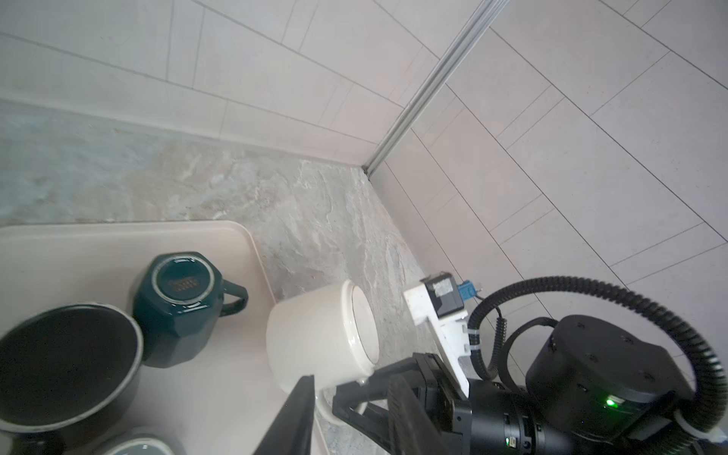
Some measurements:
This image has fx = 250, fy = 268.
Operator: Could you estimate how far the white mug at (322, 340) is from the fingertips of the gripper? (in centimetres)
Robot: Roughly 11.8 centimetres.
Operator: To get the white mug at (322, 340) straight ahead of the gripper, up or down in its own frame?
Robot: Down.
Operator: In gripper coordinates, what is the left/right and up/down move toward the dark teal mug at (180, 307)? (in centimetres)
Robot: 14.3 centimetres to the left / 5.5 centimetres down.
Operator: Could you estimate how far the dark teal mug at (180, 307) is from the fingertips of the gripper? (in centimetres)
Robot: Roughly 18.4 centimetres.
